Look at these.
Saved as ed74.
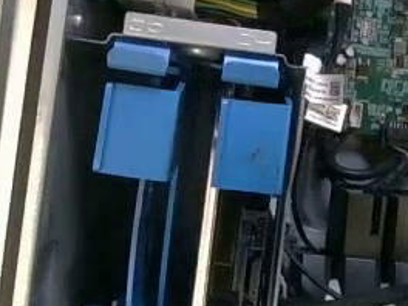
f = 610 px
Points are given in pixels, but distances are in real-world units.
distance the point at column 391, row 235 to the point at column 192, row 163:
9 cm
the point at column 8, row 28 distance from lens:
33 cm
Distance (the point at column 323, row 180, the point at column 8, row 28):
19 cm
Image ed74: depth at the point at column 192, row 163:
20 cm
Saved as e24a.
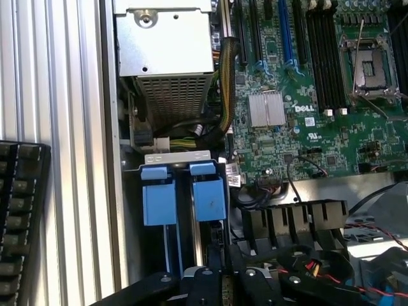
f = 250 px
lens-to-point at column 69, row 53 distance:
32 cm
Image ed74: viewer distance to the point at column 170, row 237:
21 cm
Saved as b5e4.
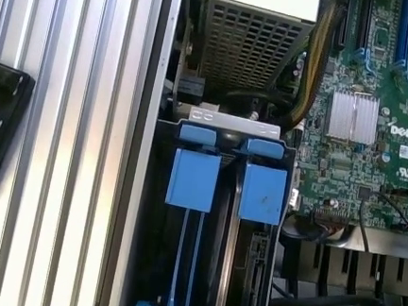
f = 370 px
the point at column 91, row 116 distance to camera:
33 cm
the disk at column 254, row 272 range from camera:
17 cm
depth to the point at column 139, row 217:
16 cm
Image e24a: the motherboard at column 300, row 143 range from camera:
32 cm
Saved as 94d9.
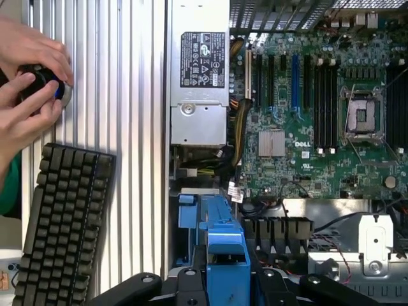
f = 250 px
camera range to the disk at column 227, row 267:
10 cm
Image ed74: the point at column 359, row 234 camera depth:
24 cm
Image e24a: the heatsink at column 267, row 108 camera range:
31 cm
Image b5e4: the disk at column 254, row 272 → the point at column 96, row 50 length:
25 cm
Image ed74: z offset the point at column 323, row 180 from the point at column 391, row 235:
7 cm
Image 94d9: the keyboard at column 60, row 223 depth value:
42 cm
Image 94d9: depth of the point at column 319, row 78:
42 cm
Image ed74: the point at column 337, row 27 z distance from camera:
25 cm
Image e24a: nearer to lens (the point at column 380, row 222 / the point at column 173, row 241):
the point at column 173, row 241
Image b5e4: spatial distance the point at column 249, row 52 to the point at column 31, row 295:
26 cm
